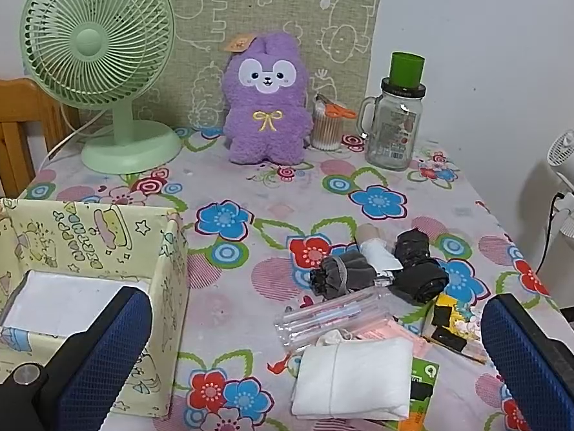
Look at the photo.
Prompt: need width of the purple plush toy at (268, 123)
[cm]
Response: 12.1 cm

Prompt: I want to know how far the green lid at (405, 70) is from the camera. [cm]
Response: 57.7 cm

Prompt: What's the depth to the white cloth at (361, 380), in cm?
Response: 25.9 cm

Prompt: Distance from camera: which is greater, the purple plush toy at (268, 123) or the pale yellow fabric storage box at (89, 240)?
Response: The purple plush toy

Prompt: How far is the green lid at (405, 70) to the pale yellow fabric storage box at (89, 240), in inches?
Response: 19.0 in

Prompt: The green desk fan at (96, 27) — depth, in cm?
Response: 40.2 cm

